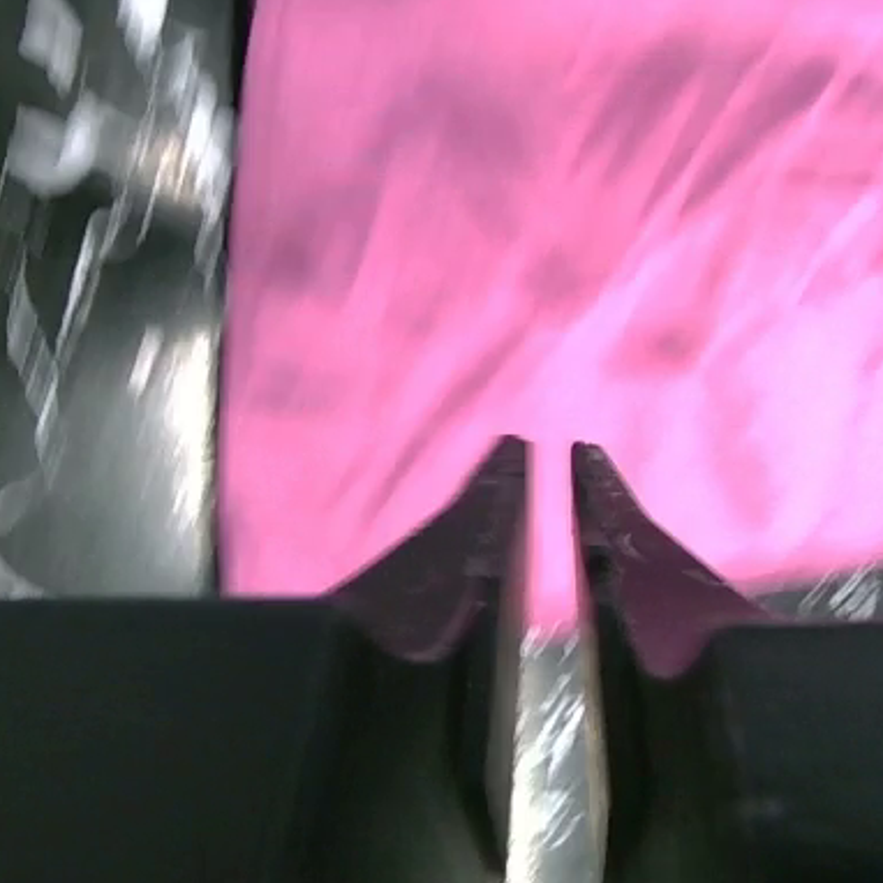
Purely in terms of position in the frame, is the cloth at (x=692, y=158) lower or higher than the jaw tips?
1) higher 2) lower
1)

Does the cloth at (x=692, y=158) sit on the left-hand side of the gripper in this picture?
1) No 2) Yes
1)

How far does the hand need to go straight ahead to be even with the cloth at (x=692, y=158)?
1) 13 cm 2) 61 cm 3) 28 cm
1)

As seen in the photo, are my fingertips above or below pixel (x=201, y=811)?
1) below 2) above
2)

